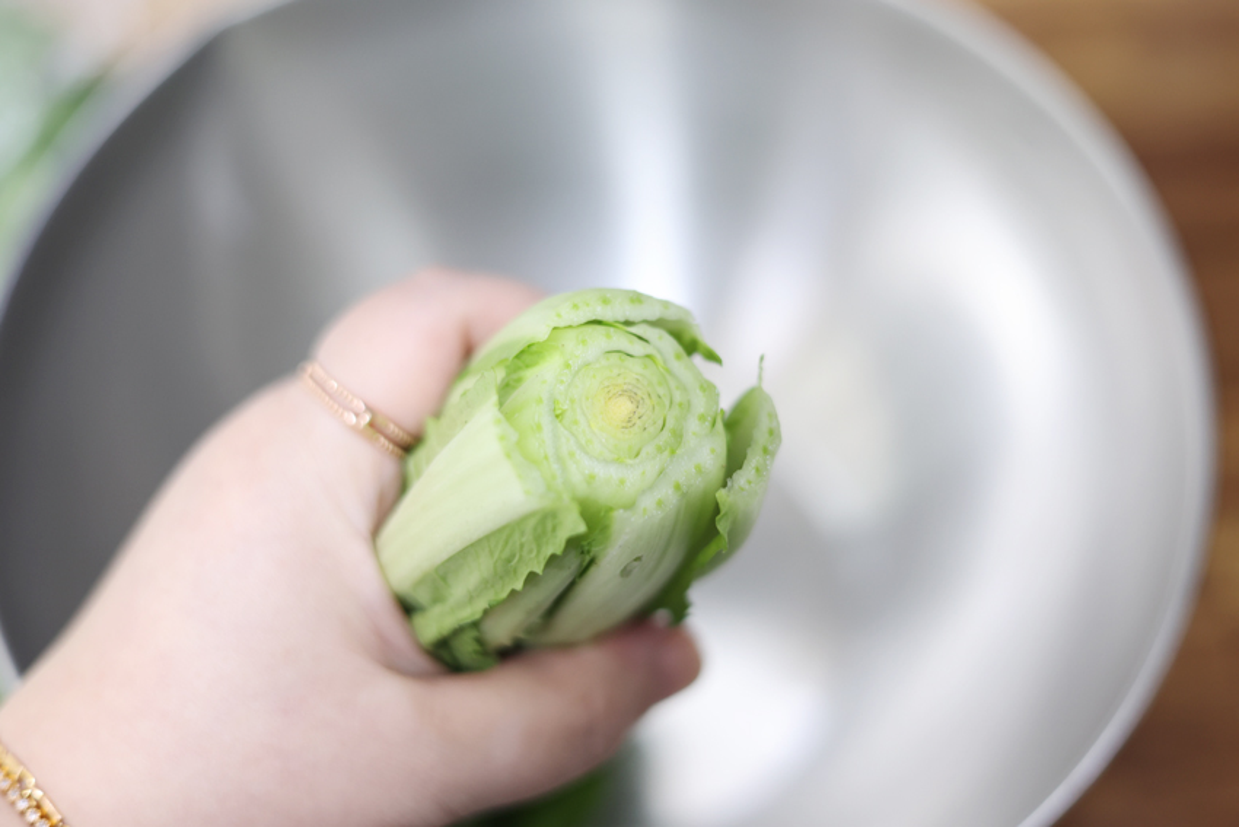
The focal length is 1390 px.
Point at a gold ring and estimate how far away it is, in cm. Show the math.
Location: (356, 412)
Endpoints: (299, 368), (407, 452)
Apparent size = √((407 - 299)² + (452 - 368)²) = 137 px
Actual size ≈ 2.0 cm
Depth = focal length · actual size / apparent size = 1390 · 2.0 / 137 = 20.3 cm
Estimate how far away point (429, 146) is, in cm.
26.7
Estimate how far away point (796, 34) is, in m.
0.26
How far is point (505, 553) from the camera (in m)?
0.17
